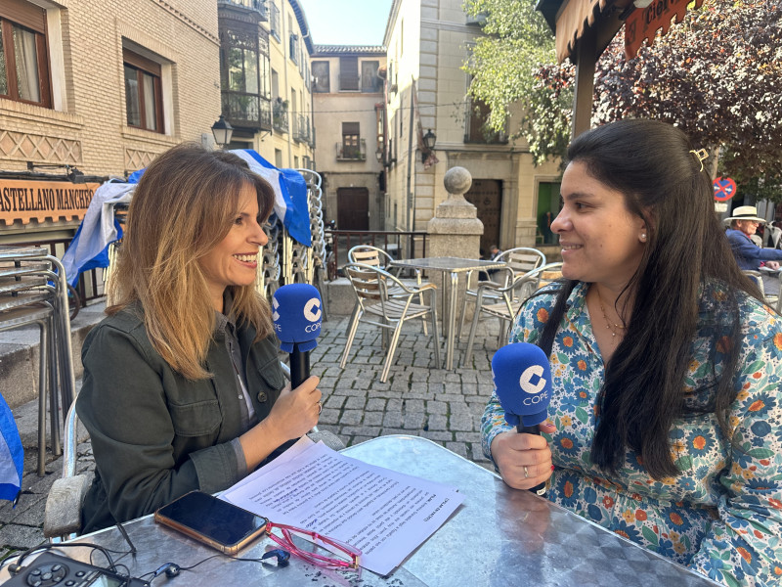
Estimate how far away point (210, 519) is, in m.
1.022
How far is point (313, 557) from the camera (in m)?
0.954
